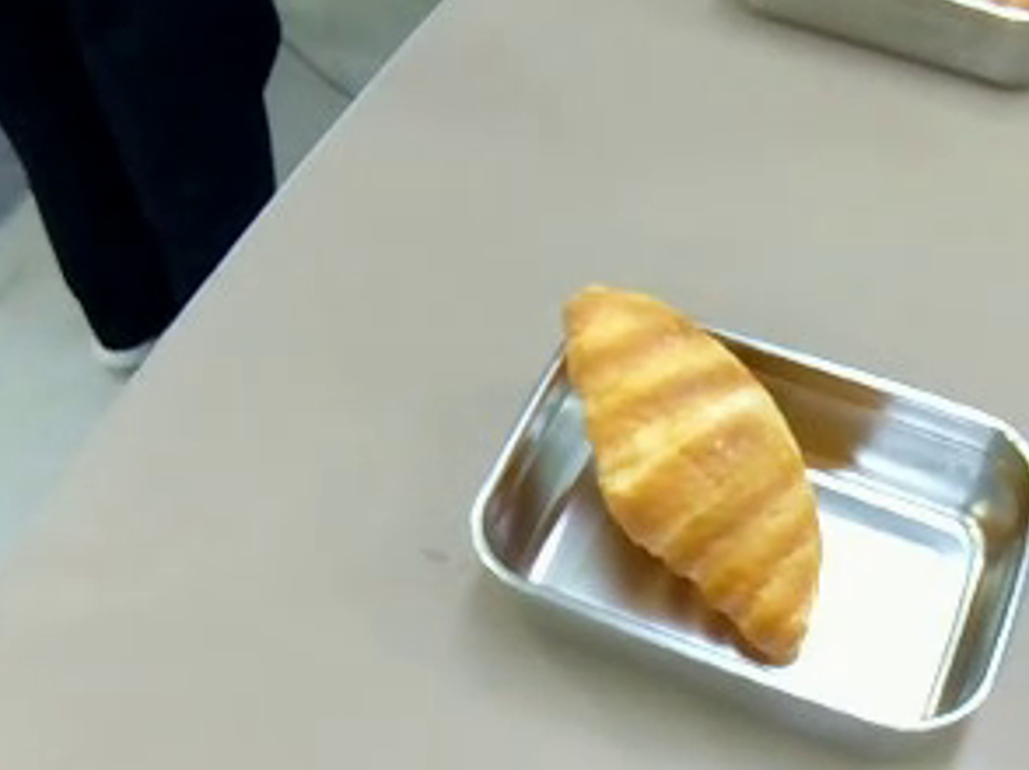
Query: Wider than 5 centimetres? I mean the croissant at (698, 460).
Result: yes
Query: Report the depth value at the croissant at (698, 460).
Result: It's about 42.3 centimetres away.
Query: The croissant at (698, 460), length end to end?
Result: Looks like 12.5 centimetres.
